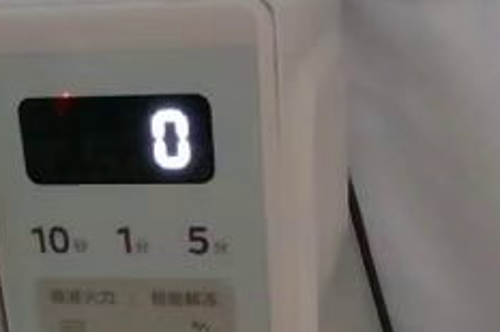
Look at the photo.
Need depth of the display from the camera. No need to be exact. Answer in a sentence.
The distance between the lens and the display is 22 centimeters.
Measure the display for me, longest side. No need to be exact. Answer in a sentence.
The longest visible dimension of the display is 5 centimeters.
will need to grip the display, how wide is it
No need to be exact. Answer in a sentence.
The display is roughly 2 centimeters across.
